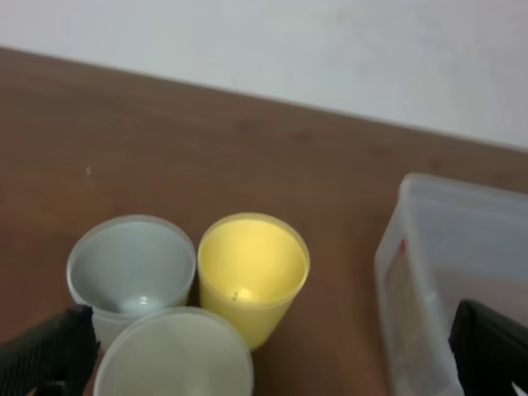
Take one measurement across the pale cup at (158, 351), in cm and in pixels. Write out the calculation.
True size ≈ 7.6 cm
Edge pixels: (107, 351), (249, 351)
Size in pixels = 249 − 107 = 142 px
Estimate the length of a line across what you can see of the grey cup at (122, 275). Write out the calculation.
True size ≈ 8.0 cm
Edge pixels: (76, 303), (187, 237)
Size in pixels = √((187 − 76)² + (303 − 237)²) = 129 px
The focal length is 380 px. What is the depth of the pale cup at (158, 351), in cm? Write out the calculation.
Depth = focal length × true size ÷ size in pixels = 380 × 7.6 ÷ 142 = 20.3 cm
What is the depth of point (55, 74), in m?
0.560
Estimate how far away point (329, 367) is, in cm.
29.9
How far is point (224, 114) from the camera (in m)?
0.558
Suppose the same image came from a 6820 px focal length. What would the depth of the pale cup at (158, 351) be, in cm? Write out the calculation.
Depth = focal length × true size ÷ size in pixels = 6820 × 7.6 ÷ 142 = 365.0 cm
